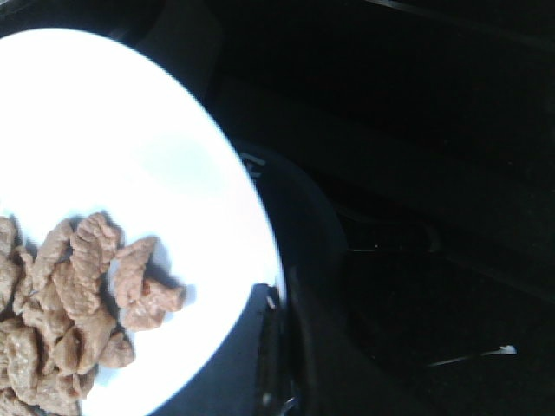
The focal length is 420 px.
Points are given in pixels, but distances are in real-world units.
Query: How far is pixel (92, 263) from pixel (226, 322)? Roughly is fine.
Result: roughly 6 centimetres
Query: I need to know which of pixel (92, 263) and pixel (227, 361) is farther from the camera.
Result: pixel (92, 263)
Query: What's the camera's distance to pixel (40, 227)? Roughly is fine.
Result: roughly 18 centimetres
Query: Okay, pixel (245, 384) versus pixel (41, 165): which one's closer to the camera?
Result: pixel (245, 384)
